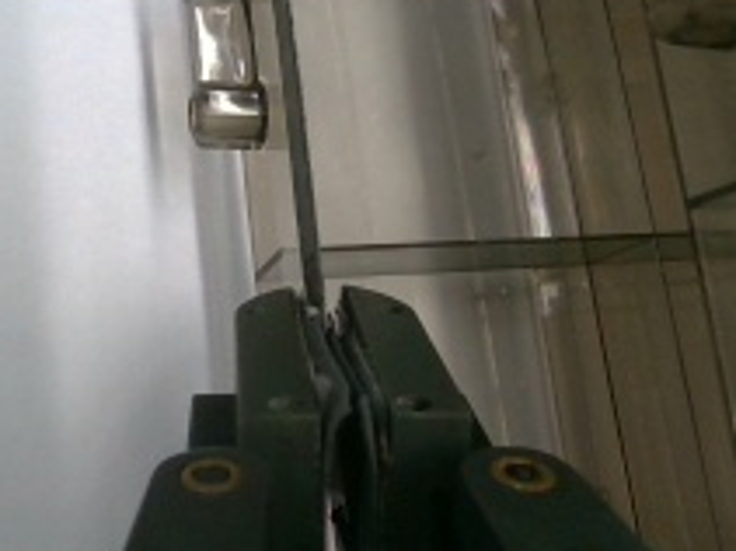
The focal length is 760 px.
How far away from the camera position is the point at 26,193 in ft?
0.409

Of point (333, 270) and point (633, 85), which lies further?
point (633, 85)

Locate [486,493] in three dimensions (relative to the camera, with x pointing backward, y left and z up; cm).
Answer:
(-6.7, -1.0, -1.9)

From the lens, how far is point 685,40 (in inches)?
4.40

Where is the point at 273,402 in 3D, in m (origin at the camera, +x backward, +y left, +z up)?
(-0.073, 0.009, -0.012)

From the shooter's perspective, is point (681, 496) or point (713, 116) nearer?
point (713, 116)

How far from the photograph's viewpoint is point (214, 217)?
135 millimetres

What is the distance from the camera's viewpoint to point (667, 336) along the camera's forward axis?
6.44 inches

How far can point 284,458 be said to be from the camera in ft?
0.235

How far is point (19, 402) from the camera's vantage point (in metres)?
0.116

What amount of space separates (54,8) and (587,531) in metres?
0.124

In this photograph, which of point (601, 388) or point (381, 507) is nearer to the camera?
point (381, 507)

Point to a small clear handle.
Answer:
(221, 40)

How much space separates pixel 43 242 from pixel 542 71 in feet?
0.354

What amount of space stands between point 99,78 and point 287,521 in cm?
9.6

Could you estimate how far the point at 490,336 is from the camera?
5.89 inches

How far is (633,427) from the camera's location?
6.13 inches
